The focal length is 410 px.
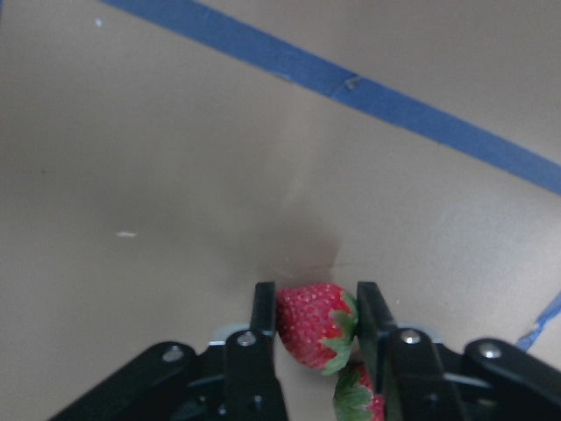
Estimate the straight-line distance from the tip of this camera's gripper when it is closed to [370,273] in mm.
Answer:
25

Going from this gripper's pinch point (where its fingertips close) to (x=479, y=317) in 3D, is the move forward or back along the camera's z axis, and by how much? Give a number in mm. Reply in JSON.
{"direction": "forward", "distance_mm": 24}

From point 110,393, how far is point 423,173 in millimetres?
115

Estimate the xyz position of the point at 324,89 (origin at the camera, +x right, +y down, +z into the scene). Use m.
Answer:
(0.011, -0.037, 0.125)

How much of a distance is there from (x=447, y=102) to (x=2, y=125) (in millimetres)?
135

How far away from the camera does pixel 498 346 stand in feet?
0.35

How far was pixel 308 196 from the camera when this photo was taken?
0.468 ft

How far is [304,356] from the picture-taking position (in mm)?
139

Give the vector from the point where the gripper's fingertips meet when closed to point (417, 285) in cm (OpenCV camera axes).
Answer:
(4.2, -0.7, 1.0)

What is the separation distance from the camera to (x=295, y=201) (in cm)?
14.3

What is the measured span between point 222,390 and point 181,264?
72mm

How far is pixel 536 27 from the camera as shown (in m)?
0.12

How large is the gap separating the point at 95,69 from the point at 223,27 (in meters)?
0.04

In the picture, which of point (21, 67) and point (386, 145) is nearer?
point (21, 67)

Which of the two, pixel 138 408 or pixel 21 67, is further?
pixel 21 67

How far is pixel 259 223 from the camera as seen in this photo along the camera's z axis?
145mm

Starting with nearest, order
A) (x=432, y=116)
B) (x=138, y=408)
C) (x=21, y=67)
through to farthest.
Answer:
(x=138, y=408) < (x=21, y=67) < (x=432, y=116)

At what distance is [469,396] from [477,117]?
8.7cm

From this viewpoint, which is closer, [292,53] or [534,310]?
[292,53]

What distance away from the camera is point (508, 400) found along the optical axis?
0.308ft

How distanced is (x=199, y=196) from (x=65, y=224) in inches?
1.78

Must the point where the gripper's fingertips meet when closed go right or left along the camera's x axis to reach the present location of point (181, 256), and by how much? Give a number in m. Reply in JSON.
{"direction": "left", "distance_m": 0.049}

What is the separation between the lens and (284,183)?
0.14 m

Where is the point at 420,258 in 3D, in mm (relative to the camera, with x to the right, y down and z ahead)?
(53, 19, 162)

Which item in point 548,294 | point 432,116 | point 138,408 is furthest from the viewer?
point 548,294

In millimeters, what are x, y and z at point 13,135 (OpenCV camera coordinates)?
(-80, -22, 120)

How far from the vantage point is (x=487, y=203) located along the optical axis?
15.4 centimetres
